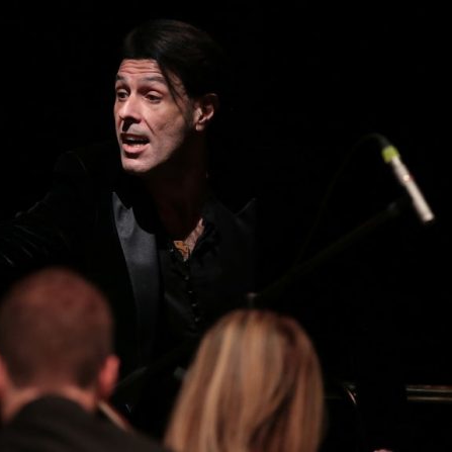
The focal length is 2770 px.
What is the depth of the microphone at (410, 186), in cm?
611.3
